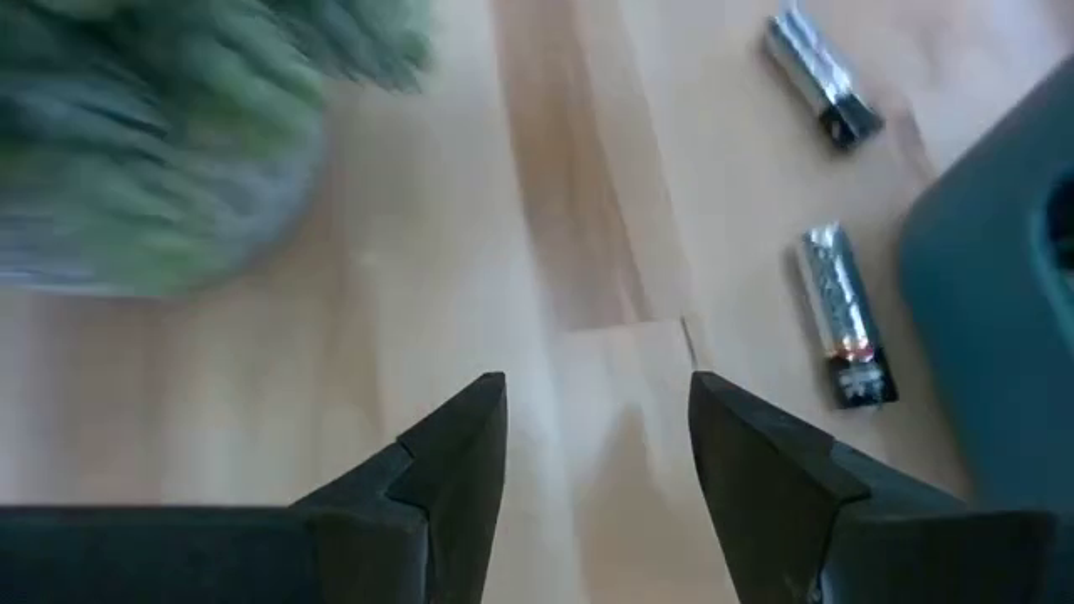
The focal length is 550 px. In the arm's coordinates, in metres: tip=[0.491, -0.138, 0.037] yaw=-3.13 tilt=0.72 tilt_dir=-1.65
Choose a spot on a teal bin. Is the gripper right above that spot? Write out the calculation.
Teal bin: pixel (985, 245)
Where the gripper would land: (573, 423)
Error right in the picture ≈ 0.087 m
Error up in the picture ≈ 0.034 m
Picture right, in the arm's axes = (cos(yaw), sin(yaw)) = (cos(-3.13), sin(-3.13)) = (-1.000, -0.012)
Picture up, in the arm's axes = (-sin(yaw), cos(yaw)) = (0.012, -1.000)
Move = error right · picture right + error up · picture up = 0.087 · (-1.000, -0.012) + 0.034 · (0.012, -1.000) = (-0.087, -0.035) m
Target = tip + move = (0.491, -0.138) + (-0.087, -0.035) = (0.404, -0.173) m
Length of the move = √((-0.087)² + (-0.035)²) = 0.094 m
Lined up (within 0.02 m)? 0.094 ≥ 0.02, so no
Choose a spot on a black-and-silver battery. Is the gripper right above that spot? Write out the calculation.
Black-and-silver battery: pixel (856, 359)
Where the gripper would land: (573, 423)
Error right in the picture ≈ 0.074 m
Error up in the picture ≈ 0.016 m
Picture right, in the arm's axes = (cos(yaw), sin(yaw)) = (cos(-3.13), sin(-3.13)) = (-1.000, -0.012)
Picture up, in the arm's axes = (-sin(yaw), cos(yaw)) = (0.012, -1.000)
Move = error right · picture right + error up · picture up = 0.074 · (-1.000, -0.012) + 0.016 · (0.012, -1.000) = (-0.074, -0.017) m
Target = tip + move = (0.491, -0.138) + (-0.074, -0.017) = (0.417, -0.155) m
Length of the move = √((-0.074)² + (-0.017)²) = 0.076 m
Lined up (within 0.02 m)? 0.076 ≥ 0.02, so no
